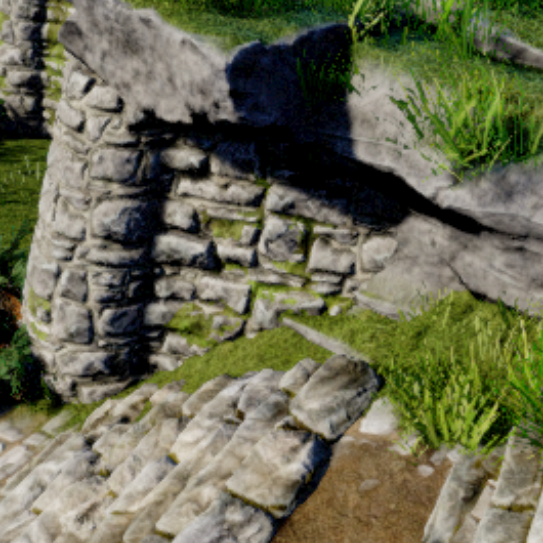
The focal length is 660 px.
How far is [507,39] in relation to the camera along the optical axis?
213 inches

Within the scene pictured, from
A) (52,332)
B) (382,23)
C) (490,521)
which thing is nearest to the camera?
(490,521)

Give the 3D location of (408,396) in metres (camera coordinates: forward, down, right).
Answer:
(5.06, 0.99, 1.11)

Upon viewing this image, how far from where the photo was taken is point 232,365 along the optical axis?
6896 mm

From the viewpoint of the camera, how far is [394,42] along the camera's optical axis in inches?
225

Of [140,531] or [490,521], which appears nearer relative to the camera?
[490,521]

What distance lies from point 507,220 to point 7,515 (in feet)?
15.9

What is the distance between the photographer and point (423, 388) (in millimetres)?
5053

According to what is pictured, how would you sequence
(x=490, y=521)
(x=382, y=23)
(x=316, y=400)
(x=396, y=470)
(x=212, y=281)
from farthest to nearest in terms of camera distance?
(x=212, y=281)
(x=382, y=23)
(x=316, y=400)
(x=396, y=470)
(x=490, y=521)

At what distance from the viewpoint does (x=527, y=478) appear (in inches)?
159

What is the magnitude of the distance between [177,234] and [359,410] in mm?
2787

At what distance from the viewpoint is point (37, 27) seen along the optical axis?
13537 millimetres

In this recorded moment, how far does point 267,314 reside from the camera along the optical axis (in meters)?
6.82

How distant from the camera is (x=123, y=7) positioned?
214 inches

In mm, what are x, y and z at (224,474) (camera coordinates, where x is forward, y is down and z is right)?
(4888, 1473, -292)

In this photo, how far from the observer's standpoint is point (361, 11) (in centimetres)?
577

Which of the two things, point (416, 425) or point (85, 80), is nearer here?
point (416, 425)

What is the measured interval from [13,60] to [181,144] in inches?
346

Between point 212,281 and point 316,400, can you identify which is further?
point 212,281

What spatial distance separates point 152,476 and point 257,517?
136cm

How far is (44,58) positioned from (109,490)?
34.1 ft

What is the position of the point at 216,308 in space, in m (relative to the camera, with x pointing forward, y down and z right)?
(7.06, 0.39, -0.50)

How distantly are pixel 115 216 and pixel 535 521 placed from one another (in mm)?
4752
